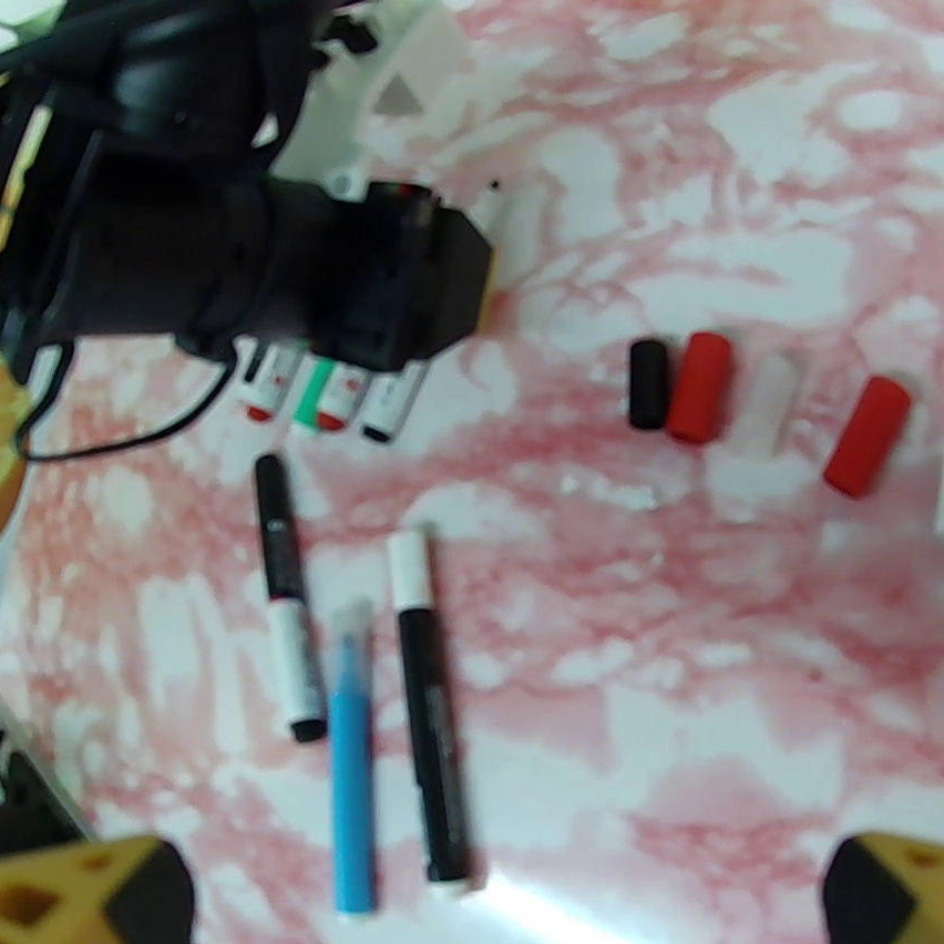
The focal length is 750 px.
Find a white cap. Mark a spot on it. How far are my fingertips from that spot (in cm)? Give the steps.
Where the fingertips would meet: pixel (526, 901), depth ≈ 9.0 cm
White cap: pixel (412, 588), depth ≈ 28.4 cm
Forward = object depth - fingertip depth = 28.4 - 9.0 = 19.4 cm
Right of the fingertips ≈ -4.0 cm
Down from the fingertips ≈ -2.8 cm
Straight-line distance = sqrt(forward^2 + right^2 + down^2) = sqrt(19.4^2 + (-4.0)^2 + (-2.8)^2) = 20.0 cm
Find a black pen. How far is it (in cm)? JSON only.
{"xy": [422, 644], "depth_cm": 27.7}
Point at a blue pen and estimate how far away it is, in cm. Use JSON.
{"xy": [354, 824], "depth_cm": 27.4}
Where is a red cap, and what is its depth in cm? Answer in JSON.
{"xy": [870, 434], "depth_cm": 20.7}
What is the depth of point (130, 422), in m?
0.47
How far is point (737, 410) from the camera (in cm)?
24.5
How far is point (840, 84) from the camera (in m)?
0.25
